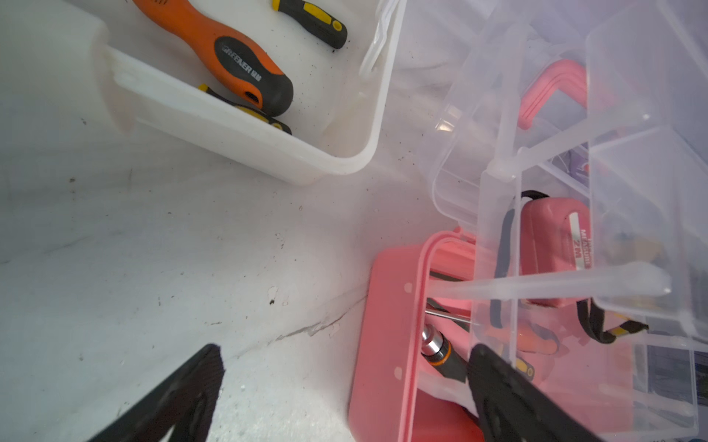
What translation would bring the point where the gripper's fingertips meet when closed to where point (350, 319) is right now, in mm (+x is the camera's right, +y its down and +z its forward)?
(0, 25, 101)

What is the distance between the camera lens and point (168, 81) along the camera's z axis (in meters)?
0.09

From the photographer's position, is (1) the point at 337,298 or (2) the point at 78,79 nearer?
(2) the point at 78,79

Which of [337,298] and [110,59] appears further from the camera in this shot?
[337,298]

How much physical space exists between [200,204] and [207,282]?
1.83 inches

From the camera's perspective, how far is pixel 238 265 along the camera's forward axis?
164 millimetres

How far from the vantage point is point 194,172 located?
0.519 ft

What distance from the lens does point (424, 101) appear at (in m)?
0.26

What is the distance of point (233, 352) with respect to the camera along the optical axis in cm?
15.8

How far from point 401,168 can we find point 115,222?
211mm

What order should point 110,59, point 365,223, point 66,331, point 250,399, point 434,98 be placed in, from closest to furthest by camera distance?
point 110,59, point 66,331, point 250,399, point 365,223, point 434,98

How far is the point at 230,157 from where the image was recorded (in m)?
0.16

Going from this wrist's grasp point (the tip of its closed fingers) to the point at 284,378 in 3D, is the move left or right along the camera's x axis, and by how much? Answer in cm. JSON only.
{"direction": "left", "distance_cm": 4.5}

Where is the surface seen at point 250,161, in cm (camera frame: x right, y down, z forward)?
(-6.1, -3.3, 15.2)

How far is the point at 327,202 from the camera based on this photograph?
19.8cm

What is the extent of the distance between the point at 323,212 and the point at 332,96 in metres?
0.09

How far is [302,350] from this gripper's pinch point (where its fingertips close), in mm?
97

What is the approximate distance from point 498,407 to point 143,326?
174mm

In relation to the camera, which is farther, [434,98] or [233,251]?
[434,98]

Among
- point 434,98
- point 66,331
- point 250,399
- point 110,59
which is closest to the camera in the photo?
point 110,59

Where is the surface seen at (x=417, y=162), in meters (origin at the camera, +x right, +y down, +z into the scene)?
(0.068, -0.052, 0.247)

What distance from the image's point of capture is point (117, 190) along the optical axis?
140 millimetres

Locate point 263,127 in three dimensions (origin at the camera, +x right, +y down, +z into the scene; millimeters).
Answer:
(-38, -37, 108)

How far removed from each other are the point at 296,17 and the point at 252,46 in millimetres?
69

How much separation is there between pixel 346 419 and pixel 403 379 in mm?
79

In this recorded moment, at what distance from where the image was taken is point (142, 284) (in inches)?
5.54

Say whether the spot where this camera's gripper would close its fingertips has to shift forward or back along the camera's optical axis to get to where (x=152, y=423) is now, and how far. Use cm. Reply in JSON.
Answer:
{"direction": "back", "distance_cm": 3.3}
